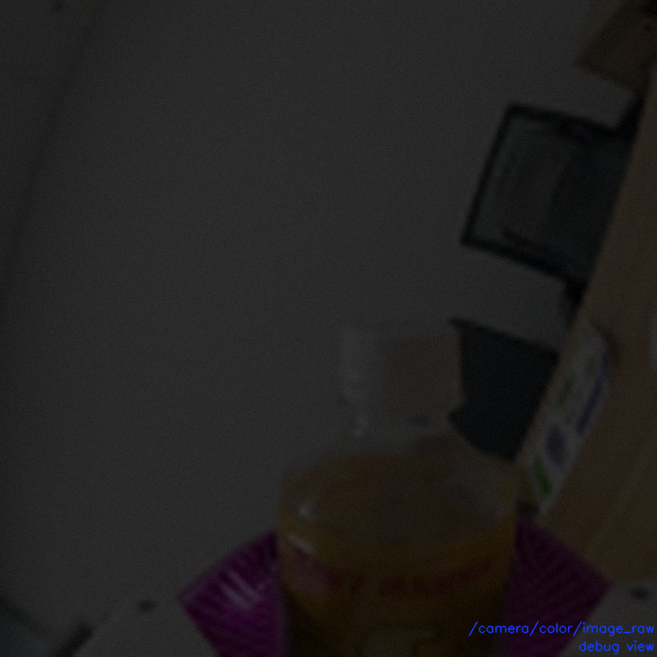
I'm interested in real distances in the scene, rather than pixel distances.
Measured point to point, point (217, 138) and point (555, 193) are 3.9 feet apart.
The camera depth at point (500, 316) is 5.4 feet.
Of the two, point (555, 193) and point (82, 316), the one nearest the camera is point (555, 193).
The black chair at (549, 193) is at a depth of 3.8 feet.
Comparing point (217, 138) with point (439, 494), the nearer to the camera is point (439, 494).
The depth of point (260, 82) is 5.7 feet.
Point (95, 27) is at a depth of 6.1 feet.
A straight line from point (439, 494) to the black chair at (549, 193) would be 4.0 feet long.
